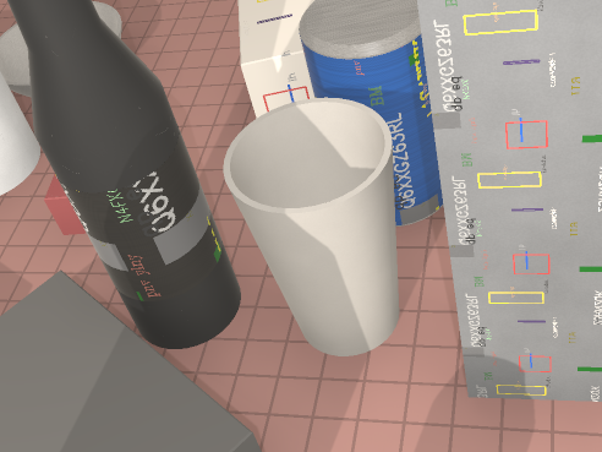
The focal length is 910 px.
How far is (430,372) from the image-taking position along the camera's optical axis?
43.5cm

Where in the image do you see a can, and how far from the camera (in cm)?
(379, 74), 42.8 cm

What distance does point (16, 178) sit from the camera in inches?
23.62

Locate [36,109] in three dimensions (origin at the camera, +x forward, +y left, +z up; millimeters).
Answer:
(383, 112, 49)

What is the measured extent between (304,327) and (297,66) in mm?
151

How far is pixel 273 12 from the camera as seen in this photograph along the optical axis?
1.750ft

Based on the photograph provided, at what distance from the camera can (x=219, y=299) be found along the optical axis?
467 mm

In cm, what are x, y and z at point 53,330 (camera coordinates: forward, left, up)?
(44.8, 12.3, -5.1)

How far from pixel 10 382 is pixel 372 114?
8.33 inches

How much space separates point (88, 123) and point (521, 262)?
182 mm

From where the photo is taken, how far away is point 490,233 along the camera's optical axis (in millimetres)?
340

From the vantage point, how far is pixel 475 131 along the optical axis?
0.31 meters

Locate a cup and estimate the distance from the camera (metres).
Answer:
(332, 239), 0.380 metres

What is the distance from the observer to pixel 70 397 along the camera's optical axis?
41.6cm

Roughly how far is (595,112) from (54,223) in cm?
37.3

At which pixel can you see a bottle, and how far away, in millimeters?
[116,151], 382 millimeters

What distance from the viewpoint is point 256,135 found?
0.41m
